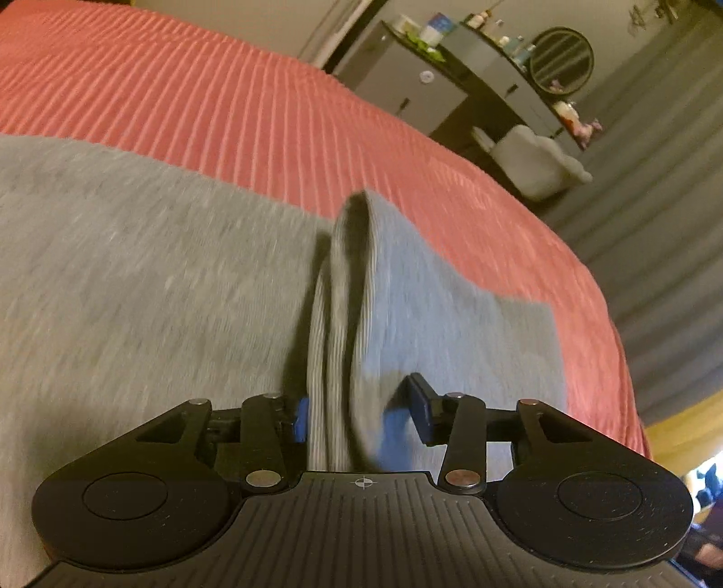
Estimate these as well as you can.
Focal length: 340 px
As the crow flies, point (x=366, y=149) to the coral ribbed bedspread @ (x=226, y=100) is 162 millimeters.
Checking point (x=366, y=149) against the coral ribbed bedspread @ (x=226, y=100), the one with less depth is the coral ribbed bedspread @ (x=226, y=100).
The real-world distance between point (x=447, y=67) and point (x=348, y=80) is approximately 426 millimeters.
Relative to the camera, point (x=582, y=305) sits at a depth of 599 millimeters.
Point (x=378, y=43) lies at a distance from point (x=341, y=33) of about 162 millimeters.
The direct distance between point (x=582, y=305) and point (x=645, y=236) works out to 959 millimeters.
